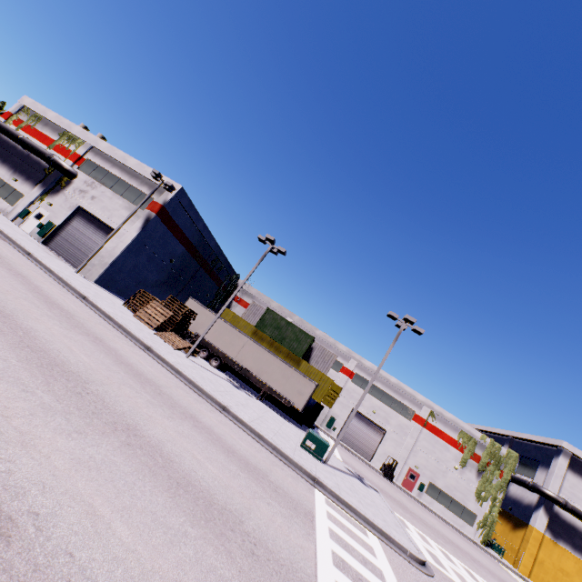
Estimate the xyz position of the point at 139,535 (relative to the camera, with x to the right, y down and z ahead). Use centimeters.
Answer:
(-216, 348, 415)

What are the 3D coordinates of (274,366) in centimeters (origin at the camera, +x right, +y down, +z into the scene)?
(-155, 699, 2680)

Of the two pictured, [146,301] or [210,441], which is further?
[146,301]

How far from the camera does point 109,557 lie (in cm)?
356

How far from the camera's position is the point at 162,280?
1213 inches

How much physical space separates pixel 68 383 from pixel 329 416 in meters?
37.1

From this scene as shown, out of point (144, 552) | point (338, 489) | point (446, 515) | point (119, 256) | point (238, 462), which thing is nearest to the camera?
point (144, 552)

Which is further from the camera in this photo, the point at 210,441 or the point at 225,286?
the point at 225,286

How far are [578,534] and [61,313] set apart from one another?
54856 millimetres

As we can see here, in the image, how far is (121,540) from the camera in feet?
12.7

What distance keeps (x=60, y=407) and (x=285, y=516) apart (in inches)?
242

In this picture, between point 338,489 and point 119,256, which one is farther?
point 119,256

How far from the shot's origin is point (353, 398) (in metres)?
39.7

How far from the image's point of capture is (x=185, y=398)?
11609 millimetres

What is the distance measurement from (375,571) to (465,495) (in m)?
36.9

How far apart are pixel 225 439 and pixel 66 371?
5538mm

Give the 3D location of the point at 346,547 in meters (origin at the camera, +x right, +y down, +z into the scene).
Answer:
(1.60, 7.46, 8.45)

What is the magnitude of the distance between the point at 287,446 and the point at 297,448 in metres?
1.48

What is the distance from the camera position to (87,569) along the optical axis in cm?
327

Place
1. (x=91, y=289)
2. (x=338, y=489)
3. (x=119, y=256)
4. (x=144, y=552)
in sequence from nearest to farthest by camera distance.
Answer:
(x=144, y=552) < (x=338, y=489) < (x=91, y=289) < (x=119, y=256)

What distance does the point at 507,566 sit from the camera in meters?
30.9

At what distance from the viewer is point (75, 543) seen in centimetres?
345

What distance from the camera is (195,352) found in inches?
859
